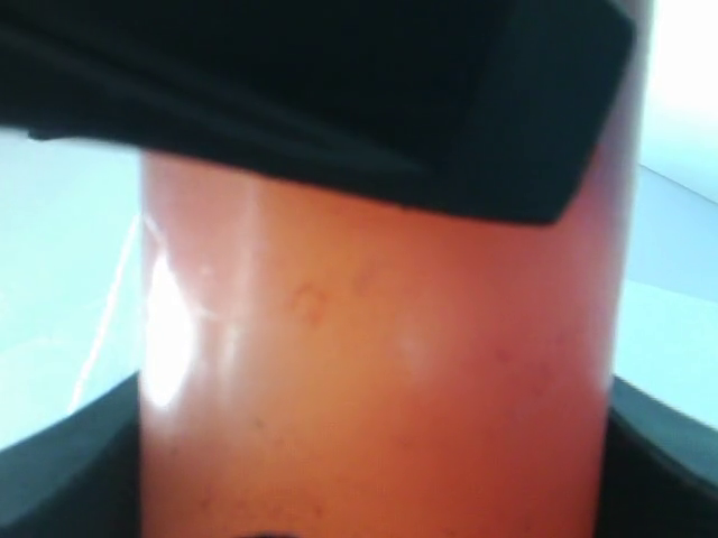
- Tell me how far into the scene the spot at (x=687, y=38) sits, measured from the camera. (Unit: m) Number only.
= 0.324
- Compare the spot at (x=394, y=483) with the spot at (x=637, y=230): which one is closer to the camera?
= spot at (x=394, y=483)
- How far away does the spot at (x=98, y=482) sit from the point where this was shot? (Unit: m) Number only.
= 0.073
- From the camera, how far is the spot at (x=53, y=461)? (Unit: m) Number only.
= 0.072
